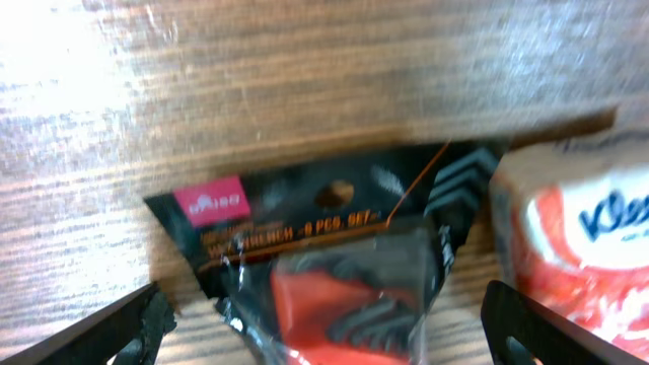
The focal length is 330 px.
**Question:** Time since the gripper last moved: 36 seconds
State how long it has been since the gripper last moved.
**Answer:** The gripper last moved 36 seconds ago.

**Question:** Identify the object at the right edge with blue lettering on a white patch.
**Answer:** A Kleenex-style tissue pack

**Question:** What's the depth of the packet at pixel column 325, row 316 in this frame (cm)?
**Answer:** 8.9cm

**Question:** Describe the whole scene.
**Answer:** A close-up view shows a brown wood-grain surface with a black-topped package that has a hanging hole, a pink label and red contents showing through clear plastic. To its right is a red and white pack with blue lettering, partly out of frame. The dark tips of a gripper reach in from the bottom left and right.

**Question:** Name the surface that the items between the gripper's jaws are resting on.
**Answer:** A wood-grain surface

